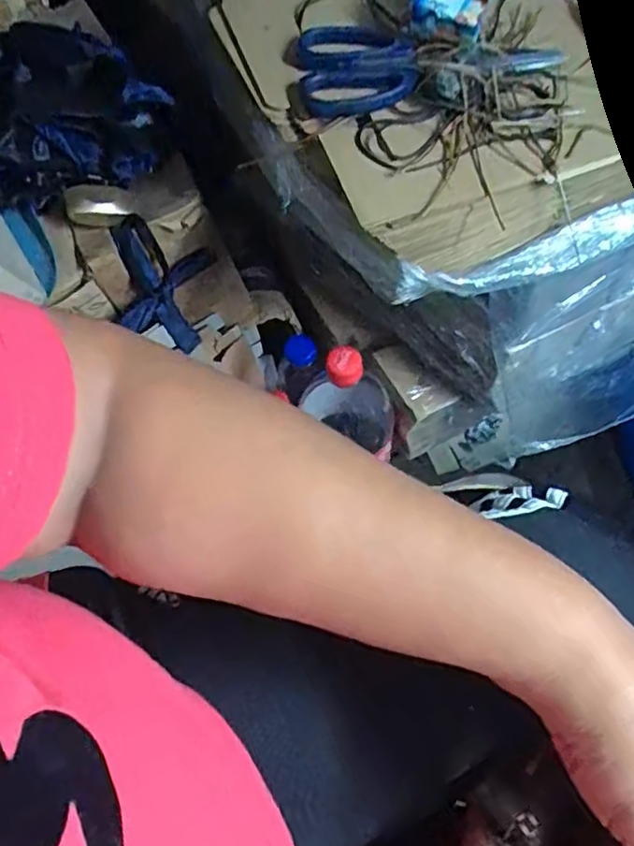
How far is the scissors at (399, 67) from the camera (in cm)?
42.4
